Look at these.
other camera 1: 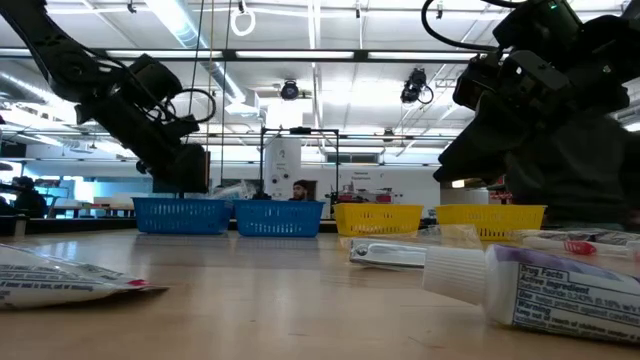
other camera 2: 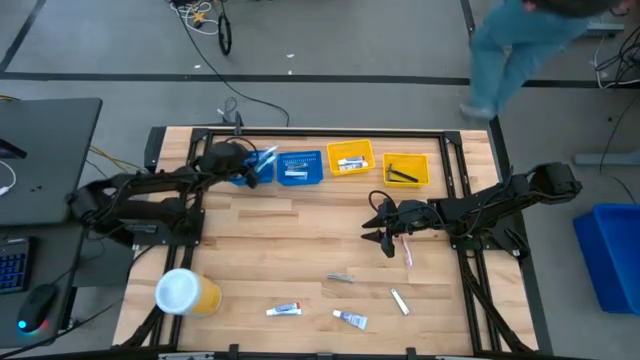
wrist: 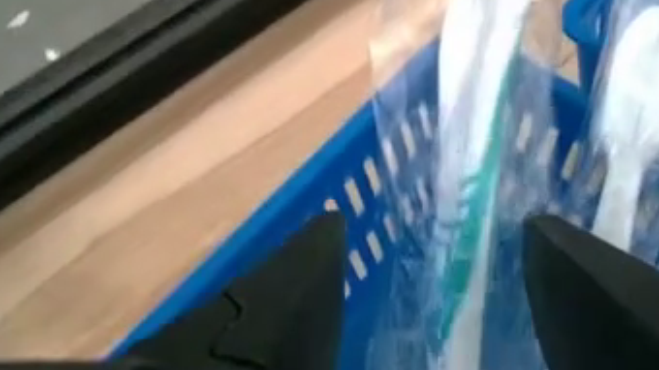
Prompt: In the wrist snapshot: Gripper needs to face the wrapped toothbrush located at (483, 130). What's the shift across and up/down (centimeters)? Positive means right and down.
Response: (1.1, -1.3)

